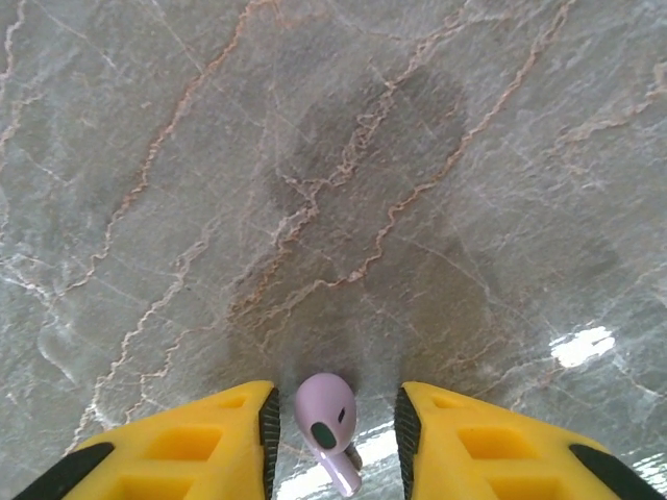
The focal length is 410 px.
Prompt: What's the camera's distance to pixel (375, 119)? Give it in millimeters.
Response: 78 mm

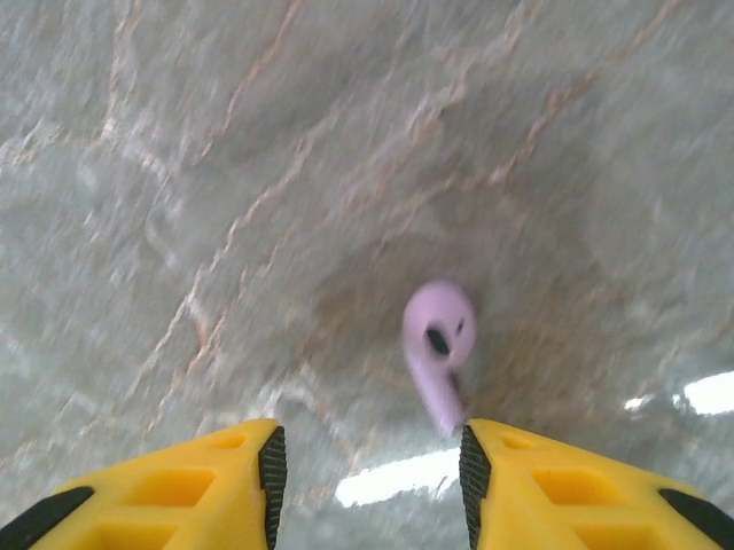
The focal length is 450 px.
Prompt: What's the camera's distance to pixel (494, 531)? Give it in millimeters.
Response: 71 mm

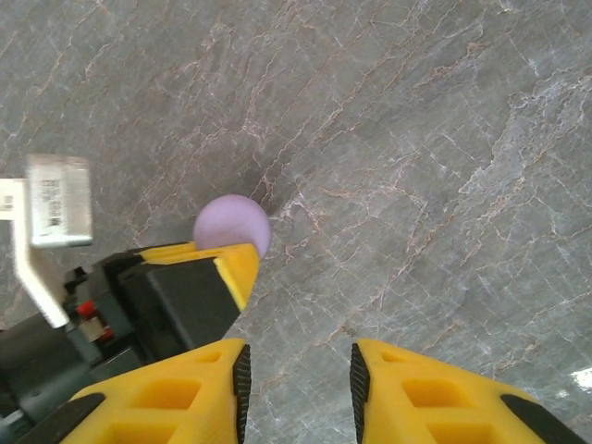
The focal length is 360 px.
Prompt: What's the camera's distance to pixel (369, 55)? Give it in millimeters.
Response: 252 mm

